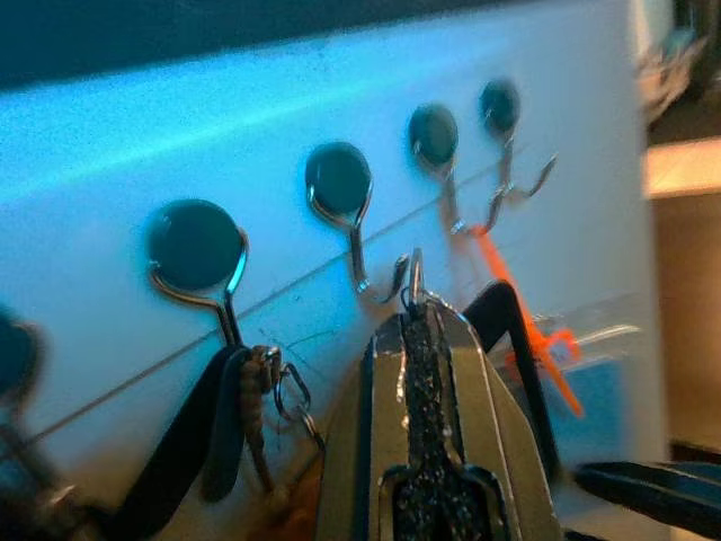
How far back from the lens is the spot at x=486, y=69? I'd estimate 0.187 m.
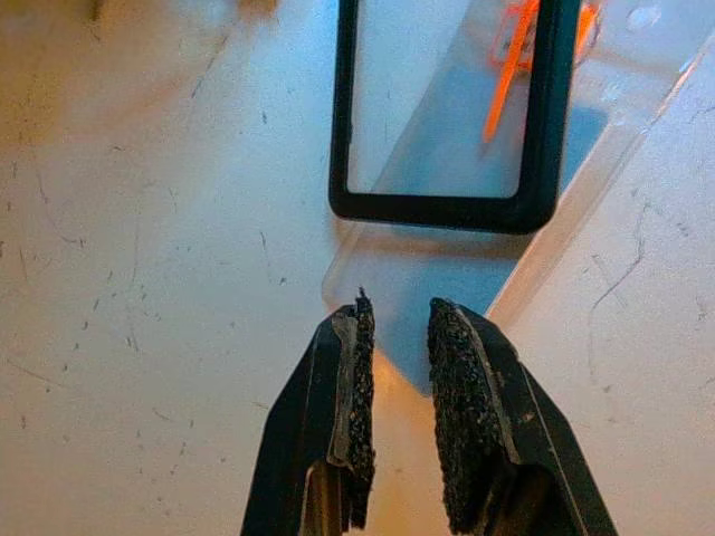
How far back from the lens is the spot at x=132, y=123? I'd estimate 0.154 m.
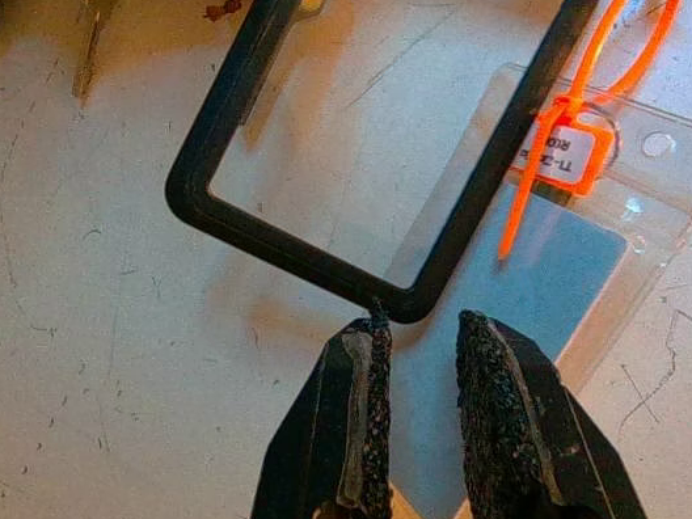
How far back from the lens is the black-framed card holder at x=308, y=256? I'd estimate 0.137 m.
